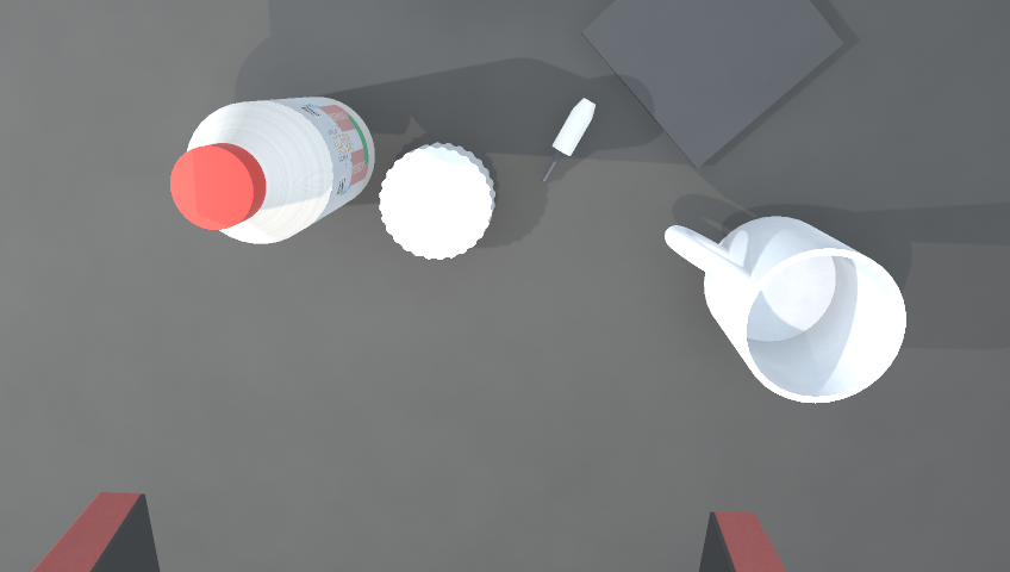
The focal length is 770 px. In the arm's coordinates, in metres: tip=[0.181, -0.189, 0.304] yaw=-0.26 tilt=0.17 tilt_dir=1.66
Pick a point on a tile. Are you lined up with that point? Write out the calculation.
Tile: at (710, 61)
Going straight down, the gripper lands at: (506, 246)
Gap right in the image ≈ 0.097 m
Gap up in the image ≈ 0.098 m
Image right, in the arm's axes = (cos(yaw), sin(yaw)) = (cos(-0.26), sin(-0.26)) = (0.966, -0.257)
Image up, in the arm's axes = (-sin(yaw), cos(yaw)) = (0.257, 0.966)
Move = gap right * image right + gap up * image up = 0.097 * (0.966, -0.257) + 0.098 * (0.257, 0.966) = (0.119, 0.070) m
Goal = tip + move = (0.181, -0.189) + (0.119, 0.070) = (0.300, -0.119) m
Distance to move = sqrt(0.119^2 + 0.070^2) = 0.138 m
Lined up (within 0.02 m)? 0.138 >= 0.02, so no
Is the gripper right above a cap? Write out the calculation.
Cap: at (437, 200)
Going straight down, the gripper lands at: (506, 246)
Gap right in the image ≈ -0.034 m
Gap up in the image ≈ 0.026 m
Image right, in the arm's axes = (cos(yaw), sin(yaw)) = (cos(-0.26), sin(-0.26)) = (0.966, -0.257)
Image up, in the arm's axes = (-sin(yaw), cos(yaw)) = (0.257, 0.966)
Move = gap right * image right + gap up * image up = -0.034 * (0.966, -0.257) + 0.026 * (0.257, 0.966) = (-0.026, 0.034) m
Goal = tip + move = (0.181, -0.189) + (-0.026, 0.034) = (0.155, -0.155) m
Distance to move = sqrt((-0.026)^2 + 0.034^2) = 0.043 m
Lined up (within 0.02 m)? 0.043 >= 0.02, so no
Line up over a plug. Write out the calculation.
Plug: at (571, 134)
Going straight down, the gripper lands at: (506, 246)
Gap right in the image ≈ 0.031 m
Gap up in the image ≈ 0.061 m
Image right, in the arm's axes = (cos(yaw), sin(yaw)) = (cos(-0.26), sin(-0.26)) = (0.966, -0.257)
Image up, in the arm's axes = (-sin(yaw), cos(yaw)) = (0.257, 0.966)
Move = gap right * image right + gap up * image up = 0.031 * (0.966, -0.257) + 0.061 * (0.257, 0.966) = (0.046, 0.051) m
Goal = tip + move = (0.181, -0.189) + (0.046, 0.051) = (0.227, -0.138) m
Distance to move = sqrt(0.046^2 + 0.051^2) = 0.069 m
Already lined up (within 0.02 m)? 0.069 >= 0.02, so no
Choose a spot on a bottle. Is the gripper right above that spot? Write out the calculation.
Bottle: at (272, 167)
Going straight down, the gripper lands at: (506, 246)
Gap right in the image ≈ -0.084 m
Gap up in the image ≈ 0.051 m
Image right, in the arm's axes = (cos(yaw), sin(yaw)) = (cos(-0.26), sin(-0.26)) = (0.966, -0.257)
Image up, in the arm's axes = (-sin(yaw), cos(yaw)) = (0.257, 0.966)
Move = gap right * image right + gap up * image up = -0.084 * (0.966, -0.257) + 0.051 * (0.257, 0.966) = (-0.068, 0.071) m
Goal = tip + move = (0.181, -0.189) + (-0.068, 0.071) = (0.113, -0.118) m
Distance to move = sqrt((-0.068)^2 + 0.071^2) = 0.098 m
Lined up (within 0.02 m)? 0.098 >= 0.02, so no
